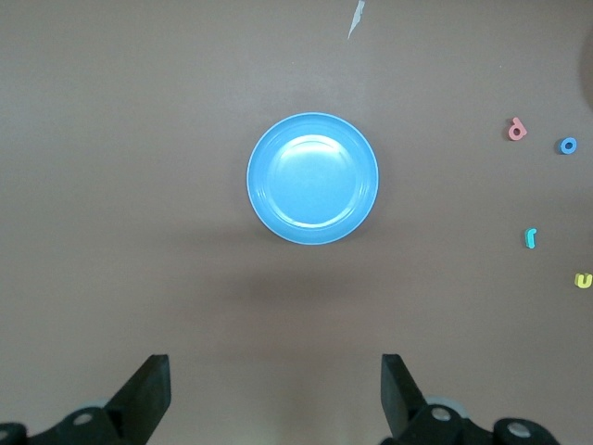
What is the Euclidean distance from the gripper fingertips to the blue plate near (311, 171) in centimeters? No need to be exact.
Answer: Looks like 42 centimeters.
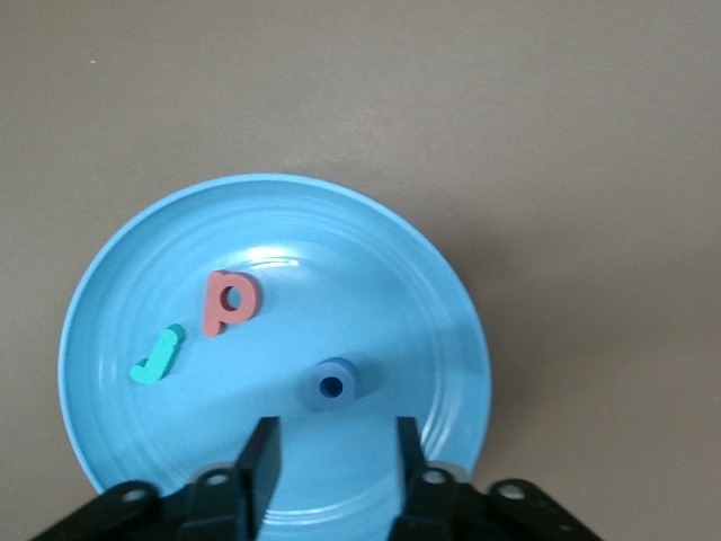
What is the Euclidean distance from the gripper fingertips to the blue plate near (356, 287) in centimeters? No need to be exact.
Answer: Looks like 7 centimeters.
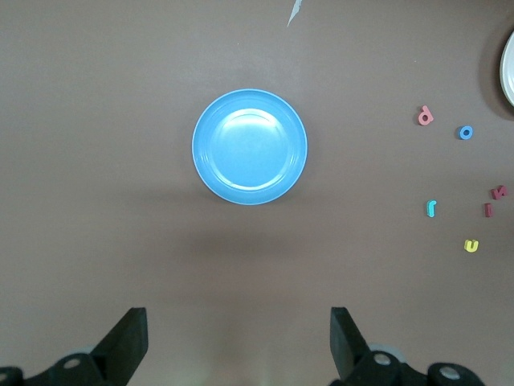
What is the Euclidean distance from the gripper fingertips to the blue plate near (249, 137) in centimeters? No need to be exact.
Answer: Looks like 42 centimeters.
